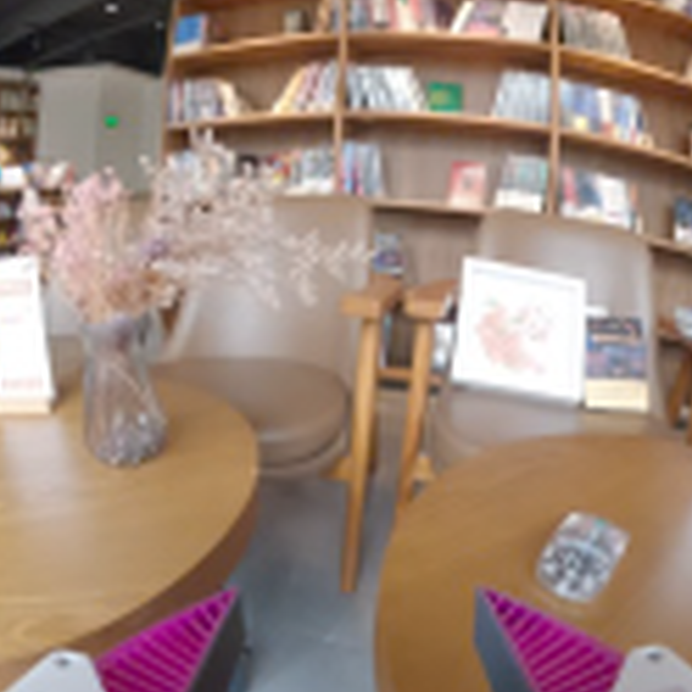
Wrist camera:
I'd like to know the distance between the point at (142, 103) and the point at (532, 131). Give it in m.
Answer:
roughly 5.23 meters
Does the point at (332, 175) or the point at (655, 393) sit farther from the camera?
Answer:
the point at (332, 175)
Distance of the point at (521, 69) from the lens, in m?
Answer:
roughly 1.86 meters
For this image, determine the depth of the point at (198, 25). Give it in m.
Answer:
roughly 1.88 meters
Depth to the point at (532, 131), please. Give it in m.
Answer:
roughly 1.79 meters
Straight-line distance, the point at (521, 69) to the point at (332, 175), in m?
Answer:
roughly 1.01 meters
